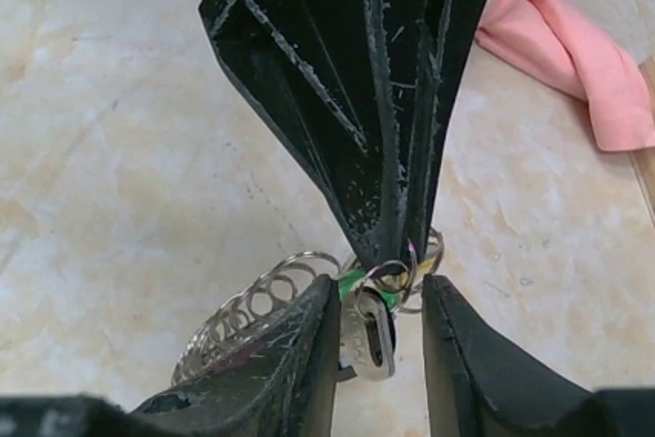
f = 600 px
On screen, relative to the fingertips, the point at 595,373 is lower.
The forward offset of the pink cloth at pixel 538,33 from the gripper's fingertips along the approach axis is 31.8 centimetres.
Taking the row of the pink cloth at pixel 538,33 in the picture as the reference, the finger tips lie below it.
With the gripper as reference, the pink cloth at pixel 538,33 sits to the right.
